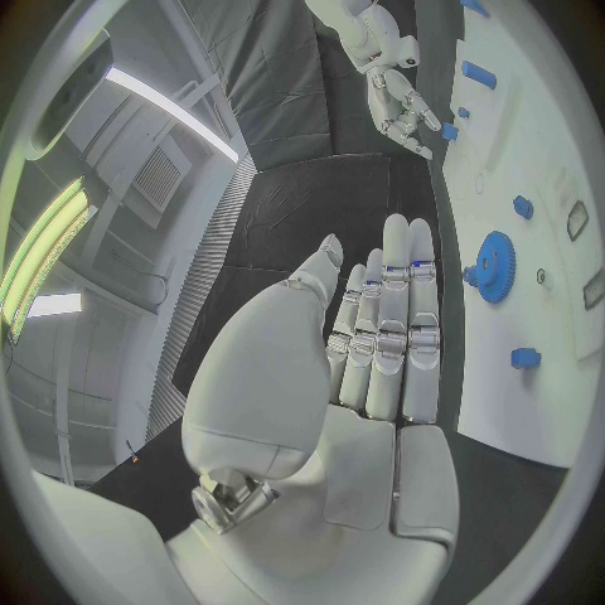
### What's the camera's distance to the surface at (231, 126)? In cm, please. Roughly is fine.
Around 198 cm.

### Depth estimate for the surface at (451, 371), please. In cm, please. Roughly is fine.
Around 20 cm.

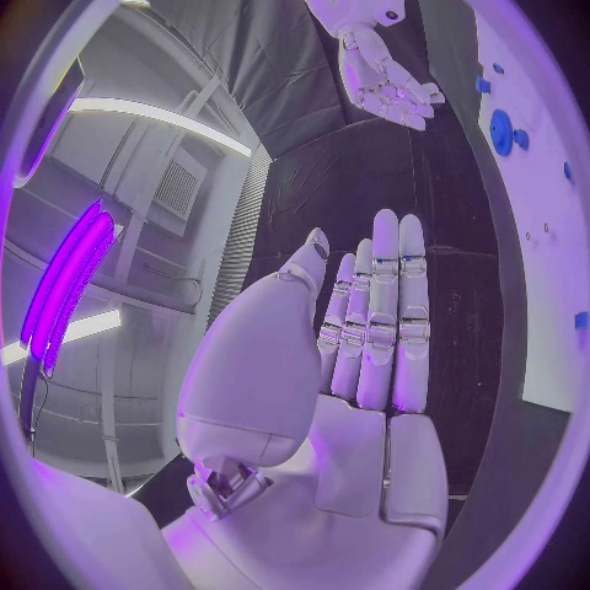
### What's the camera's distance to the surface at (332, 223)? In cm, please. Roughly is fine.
Around 86 cm.

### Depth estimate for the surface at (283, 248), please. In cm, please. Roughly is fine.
Around 105 cm.

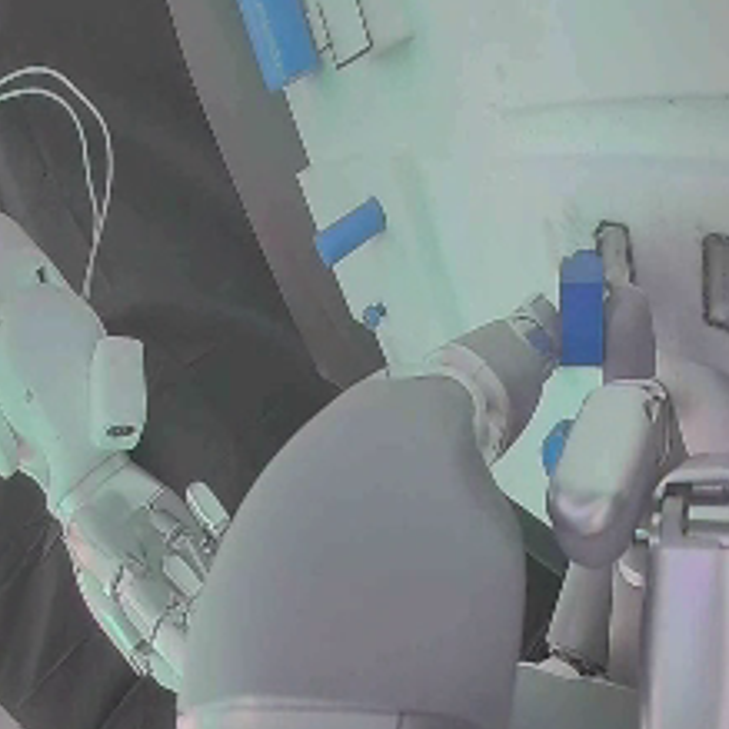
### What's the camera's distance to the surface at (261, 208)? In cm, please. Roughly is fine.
Around 58 cm.

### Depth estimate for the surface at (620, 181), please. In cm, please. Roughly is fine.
Around 11 cm.

